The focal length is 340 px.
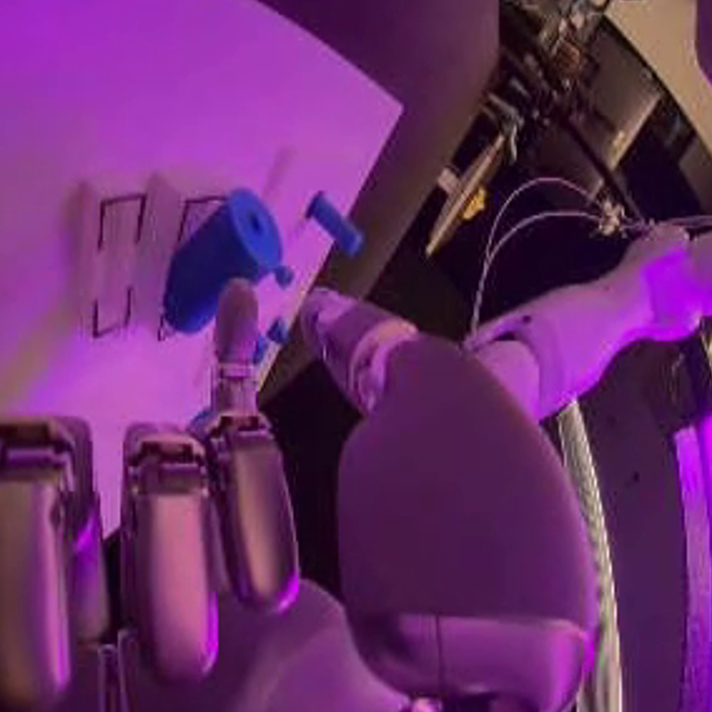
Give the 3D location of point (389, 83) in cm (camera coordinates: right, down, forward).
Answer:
(3.4, -17.5, 24.3)

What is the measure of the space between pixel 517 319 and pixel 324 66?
300 millimetres

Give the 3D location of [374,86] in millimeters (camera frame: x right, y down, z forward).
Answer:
(20, -160, 224)

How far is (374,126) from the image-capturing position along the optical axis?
0.876 ft

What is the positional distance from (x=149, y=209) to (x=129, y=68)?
0.141ft

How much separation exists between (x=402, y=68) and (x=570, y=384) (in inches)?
12.11

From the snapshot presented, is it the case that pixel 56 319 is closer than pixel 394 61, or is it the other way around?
pixel 56 319

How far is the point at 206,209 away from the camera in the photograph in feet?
0.420

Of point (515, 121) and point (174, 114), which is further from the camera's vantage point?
point (515, 121)

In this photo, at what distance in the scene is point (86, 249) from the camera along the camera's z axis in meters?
0.097

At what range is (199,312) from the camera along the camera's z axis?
13.9cm

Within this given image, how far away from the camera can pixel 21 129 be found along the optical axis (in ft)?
0.184

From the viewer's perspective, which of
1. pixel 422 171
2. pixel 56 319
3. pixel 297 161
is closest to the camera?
pixel 56 319

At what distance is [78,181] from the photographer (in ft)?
0.274

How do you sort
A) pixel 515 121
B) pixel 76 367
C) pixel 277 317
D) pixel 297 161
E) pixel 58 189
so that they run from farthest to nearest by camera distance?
pixel 515 121 → pixel 277 317 → pixel 297 161 → pixel 76 367 → pixel 58 189

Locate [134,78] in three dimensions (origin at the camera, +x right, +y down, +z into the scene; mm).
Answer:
(-69, -77, 82)

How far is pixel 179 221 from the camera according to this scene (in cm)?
12.1

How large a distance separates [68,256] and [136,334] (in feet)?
0.223

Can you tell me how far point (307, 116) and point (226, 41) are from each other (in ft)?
0.260

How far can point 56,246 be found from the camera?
8.7cm

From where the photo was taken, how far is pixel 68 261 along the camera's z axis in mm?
96

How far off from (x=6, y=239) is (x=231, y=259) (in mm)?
83

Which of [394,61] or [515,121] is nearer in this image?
[394,61]
